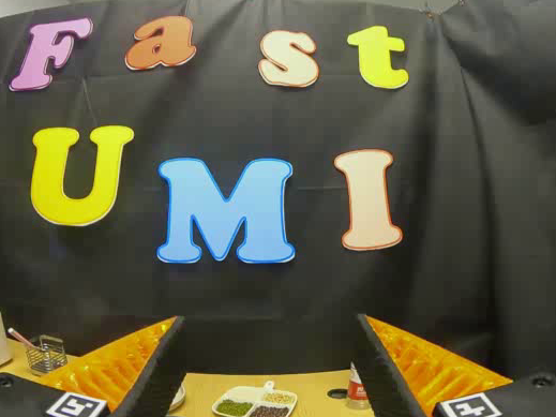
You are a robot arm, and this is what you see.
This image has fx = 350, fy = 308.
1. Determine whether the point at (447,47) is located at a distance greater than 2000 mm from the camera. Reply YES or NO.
NO.
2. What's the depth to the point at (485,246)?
829 mm.
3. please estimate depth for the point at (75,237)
831 mm.
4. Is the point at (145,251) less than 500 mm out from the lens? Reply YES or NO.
NO.
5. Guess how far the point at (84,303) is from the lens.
815 mm.
